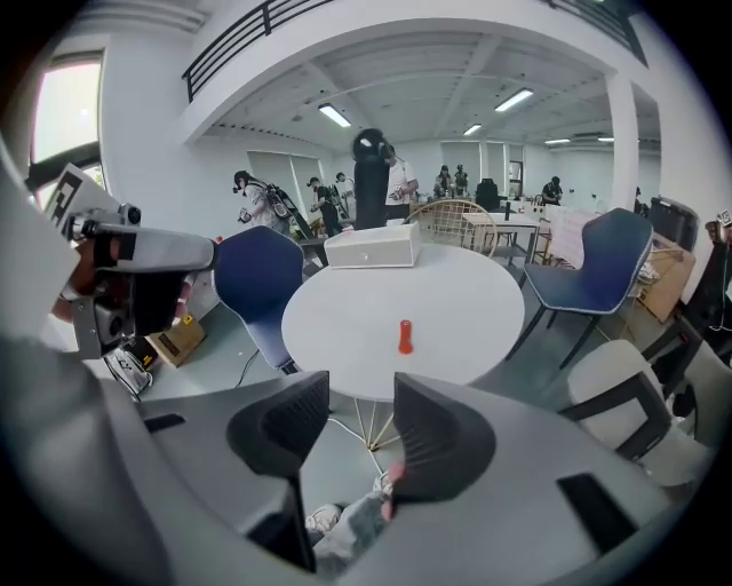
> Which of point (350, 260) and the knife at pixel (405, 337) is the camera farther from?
point (350, 260)
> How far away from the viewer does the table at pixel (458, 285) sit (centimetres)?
30.6
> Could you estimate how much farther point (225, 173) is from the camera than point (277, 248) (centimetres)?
127.7
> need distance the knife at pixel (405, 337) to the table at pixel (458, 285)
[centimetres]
16.3
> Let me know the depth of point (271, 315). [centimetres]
78.0
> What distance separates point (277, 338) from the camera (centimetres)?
63.5
